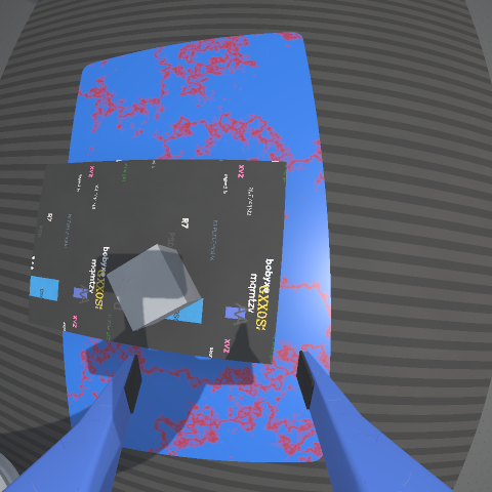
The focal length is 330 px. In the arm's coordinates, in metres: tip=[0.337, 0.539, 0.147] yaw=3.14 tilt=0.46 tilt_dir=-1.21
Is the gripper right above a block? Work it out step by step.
Block: at (153, 286)
Where the gripper would land: (241, 333)
Gap right in the picture ≈ -0.052 m
Gap up in the picture ≈ 0.037 m
Picture right, in the arm's axes = (cos(yaw), sin(yaw)) = (cos(3.14), sin(3.14)) = (-1.000, 0.002)
Picture up, in the arm's axes = (-sin(yaw), cos(yaw)) = (-0.002, -1.000)
Move = gap right × picture right + gap up × picture up = -0.052 × (-1.000, 0.002) + 0.037 × (-0.002, -1.000) = (0.052, -0.037) m
Target = tip + move = (0.337, 0.539) + (0.052, -0.037) = (0.389, 0.502) m
Distance to move = √(0.052² + (-0.037)²) = 0.064 m
Lined up (within 0.02 m)? 0.064 ≥ 0.02, so no
